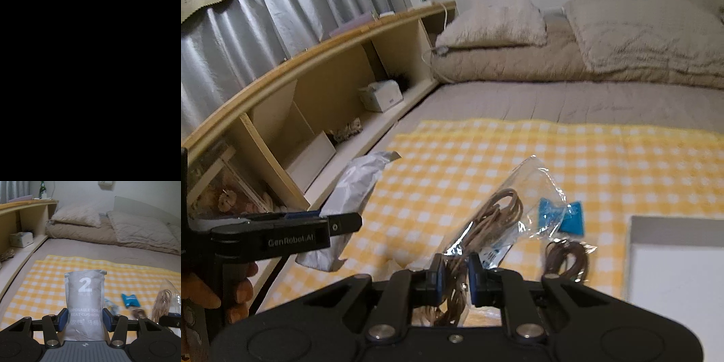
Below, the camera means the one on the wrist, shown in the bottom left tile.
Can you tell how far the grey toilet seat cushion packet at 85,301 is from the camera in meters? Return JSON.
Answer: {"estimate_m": 0.14}
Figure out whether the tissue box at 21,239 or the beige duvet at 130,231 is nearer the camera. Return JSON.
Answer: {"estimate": "tissue box"}
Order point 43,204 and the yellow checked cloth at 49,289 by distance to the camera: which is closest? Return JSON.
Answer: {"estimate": "yellow checked cloth at 49,289"}
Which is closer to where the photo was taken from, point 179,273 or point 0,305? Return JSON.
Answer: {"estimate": "point 0,305"}
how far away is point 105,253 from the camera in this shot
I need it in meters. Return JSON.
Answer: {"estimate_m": 0.68}
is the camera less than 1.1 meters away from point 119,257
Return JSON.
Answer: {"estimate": true}
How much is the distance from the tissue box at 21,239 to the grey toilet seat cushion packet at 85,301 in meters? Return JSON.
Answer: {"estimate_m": 0.62}
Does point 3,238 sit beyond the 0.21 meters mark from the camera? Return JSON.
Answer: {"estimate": true}
